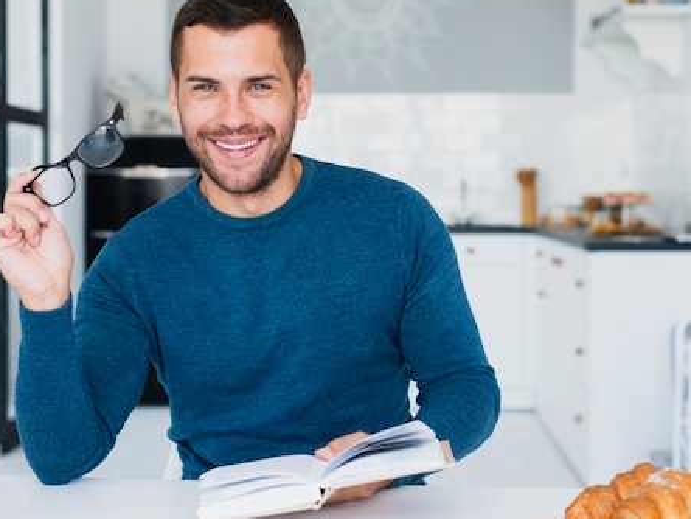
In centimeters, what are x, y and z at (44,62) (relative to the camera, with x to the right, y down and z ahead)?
(-139, -90, 581)

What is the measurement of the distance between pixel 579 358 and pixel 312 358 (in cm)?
298

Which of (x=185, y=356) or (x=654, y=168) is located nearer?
(x=185, y=356)

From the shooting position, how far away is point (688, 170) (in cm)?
519

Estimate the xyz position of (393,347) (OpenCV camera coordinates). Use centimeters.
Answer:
(7, 13, 189)

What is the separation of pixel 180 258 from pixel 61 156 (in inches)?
170

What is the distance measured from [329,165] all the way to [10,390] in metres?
3.86

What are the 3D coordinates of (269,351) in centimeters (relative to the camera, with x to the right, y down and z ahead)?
(-11, 13, 180)

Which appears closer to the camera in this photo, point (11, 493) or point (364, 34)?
point (11, 493)

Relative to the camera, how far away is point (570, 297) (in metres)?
4.86

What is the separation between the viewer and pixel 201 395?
5.97 feet

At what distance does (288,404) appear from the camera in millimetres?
1806

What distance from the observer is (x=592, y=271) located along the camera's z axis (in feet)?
14.1

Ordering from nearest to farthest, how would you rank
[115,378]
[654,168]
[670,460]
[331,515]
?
[331,515] < [115,378] < [670,460] < [654,168]

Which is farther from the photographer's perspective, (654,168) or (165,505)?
(654,168)

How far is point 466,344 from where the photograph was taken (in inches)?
71.7

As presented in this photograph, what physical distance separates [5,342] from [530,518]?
4169 mm

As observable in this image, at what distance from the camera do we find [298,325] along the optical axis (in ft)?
5.93

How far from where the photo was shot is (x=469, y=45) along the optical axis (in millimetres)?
6821

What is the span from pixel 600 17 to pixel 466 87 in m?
0.90

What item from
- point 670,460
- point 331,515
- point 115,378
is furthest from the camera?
point 670,460

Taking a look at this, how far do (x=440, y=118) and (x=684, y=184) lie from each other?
1.85 m

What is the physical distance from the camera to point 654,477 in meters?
1.30
